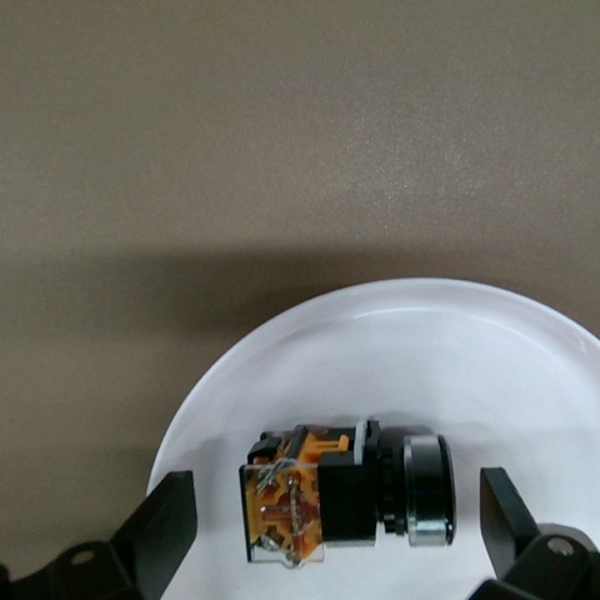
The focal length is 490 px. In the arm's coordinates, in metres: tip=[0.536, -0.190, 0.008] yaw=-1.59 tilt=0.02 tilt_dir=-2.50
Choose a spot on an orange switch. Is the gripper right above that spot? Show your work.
Orange switch: pixel (341, 496)
Spot straight below the gripper: (337, 477)
Offset right in the image ≈ 0.002 m
Offset up in the image ≈ 0.000 m
Image right, in the arm's axes = (cos(yaw), sin(yaw)) = (cos(-1.59), sin(-1.59)) = (-0.019, -1.000)
Image up, in the arm's axes = (-sin(yaw), cos(yaw)) = (1.000, -0.019)
Move = offset right × image right + offset up × image up = 0.002 × (-0.019, -1.000) + 0.000 × (1.000, -0.019) = (0.000, -0.002) m
Target = tip + move = (0.536, -0.190) + (0.000, -0.002) = (0.536, -0.192) m
Length of the move = √(0.000² + (-0.002)²) = 0.002 m
Lined up (within 0.02 m)? 0.002 < 0.02, so yes
